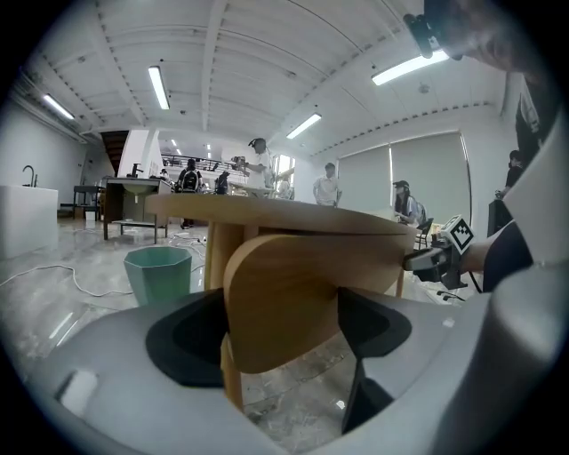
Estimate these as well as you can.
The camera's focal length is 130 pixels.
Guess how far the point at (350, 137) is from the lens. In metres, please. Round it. approx. 3.3 metres
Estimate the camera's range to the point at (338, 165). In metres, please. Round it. approx. 4.1 metres
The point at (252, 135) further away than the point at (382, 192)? yes
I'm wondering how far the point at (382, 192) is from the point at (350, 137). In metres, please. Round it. approx. 1.9 metres
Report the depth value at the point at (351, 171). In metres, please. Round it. approx. 3.7 metres
